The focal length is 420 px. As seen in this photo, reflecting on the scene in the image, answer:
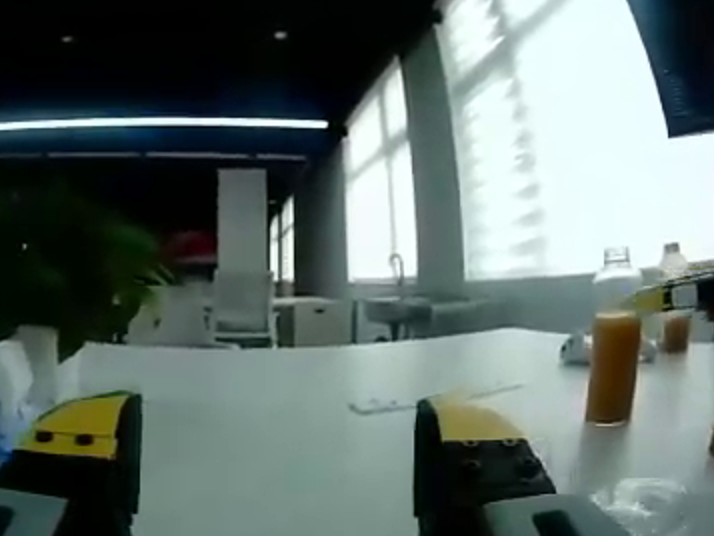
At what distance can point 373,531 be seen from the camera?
0.899ft

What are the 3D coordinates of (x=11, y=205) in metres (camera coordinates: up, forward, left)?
(0.056, 0.321, 0.348)

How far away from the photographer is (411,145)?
2.991 m

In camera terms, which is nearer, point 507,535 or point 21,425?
point 507,535

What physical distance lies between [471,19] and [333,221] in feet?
10.402

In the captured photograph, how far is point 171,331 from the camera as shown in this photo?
229.3cm

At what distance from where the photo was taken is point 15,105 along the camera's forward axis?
9.592 ft

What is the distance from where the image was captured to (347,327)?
312.9 cm

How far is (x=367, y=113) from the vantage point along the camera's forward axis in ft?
12.957

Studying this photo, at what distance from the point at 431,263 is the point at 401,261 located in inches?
10.28

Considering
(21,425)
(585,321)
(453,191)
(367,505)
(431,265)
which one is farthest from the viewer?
(431,265)

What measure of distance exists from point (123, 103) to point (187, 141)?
1.136 m

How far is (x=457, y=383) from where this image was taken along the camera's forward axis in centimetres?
72.3

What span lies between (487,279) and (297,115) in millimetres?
2914

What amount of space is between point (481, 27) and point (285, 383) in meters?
2.195

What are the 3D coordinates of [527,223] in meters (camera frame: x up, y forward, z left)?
(0.189, 1.898, -0.818)

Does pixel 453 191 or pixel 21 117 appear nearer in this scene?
pixel 453 191

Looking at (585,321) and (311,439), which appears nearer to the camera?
(311,439)

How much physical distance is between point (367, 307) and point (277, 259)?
3398 mm

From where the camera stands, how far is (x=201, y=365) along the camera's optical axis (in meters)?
0.869

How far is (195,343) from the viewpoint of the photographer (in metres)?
2.354

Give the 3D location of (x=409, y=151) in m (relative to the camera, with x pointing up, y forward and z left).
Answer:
(0.852, 3.053, -0.405)

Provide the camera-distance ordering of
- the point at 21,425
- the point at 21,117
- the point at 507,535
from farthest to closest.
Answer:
the point at 21,117, the point at 21,425, the point at 507,535
